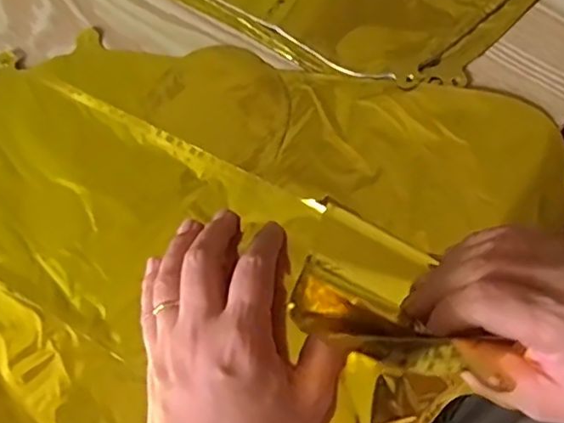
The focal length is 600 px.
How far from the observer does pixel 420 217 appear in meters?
0.355

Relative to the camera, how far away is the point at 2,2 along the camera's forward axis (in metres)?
0.449

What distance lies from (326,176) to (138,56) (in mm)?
159

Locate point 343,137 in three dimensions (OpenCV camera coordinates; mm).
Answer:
(39, -47, 374)

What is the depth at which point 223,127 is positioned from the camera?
389 millimetres

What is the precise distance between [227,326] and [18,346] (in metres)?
0.138

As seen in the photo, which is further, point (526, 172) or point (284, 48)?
point (284, 48)

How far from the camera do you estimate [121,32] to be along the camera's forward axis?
42.6cm

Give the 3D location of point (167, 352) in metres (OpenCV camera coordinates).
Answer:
(-0.055, 0.069, 0.317)

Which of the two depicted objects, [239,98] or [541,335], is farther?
[239,98]

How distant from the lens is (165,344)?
0.321 meters

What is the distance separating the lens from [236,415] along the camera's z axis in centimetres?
29.2

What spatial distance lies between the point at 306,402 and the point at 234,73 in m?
0.214

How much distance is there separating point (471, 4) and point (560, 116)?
0.099 m

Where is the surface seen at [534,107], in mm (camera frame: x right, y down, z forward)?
(160, -65, 358)

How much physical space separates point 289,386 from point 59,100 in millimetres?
242

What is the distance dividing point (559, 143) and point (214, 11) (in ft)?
0.818

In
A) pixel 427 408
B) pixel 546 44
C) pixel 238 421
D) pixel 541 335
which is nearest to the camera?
pixel 541 335

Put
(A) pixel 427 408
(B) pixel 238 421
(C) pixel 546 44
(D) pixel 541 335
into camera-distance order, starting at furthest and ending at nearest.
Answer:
(C) pixel 546 44 → (A) pixel 427 408 → (B) pixel 238 421 → (D) pixel 541 335

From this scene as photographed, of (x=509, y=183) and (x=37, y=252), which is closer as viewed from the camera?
(x=509, y=183)

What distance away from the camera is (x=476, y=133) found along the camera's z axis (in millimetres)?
359

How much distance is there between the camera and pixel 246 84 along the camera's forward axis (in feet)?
1.303

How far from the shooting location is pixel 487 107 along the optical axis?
14.28 inches
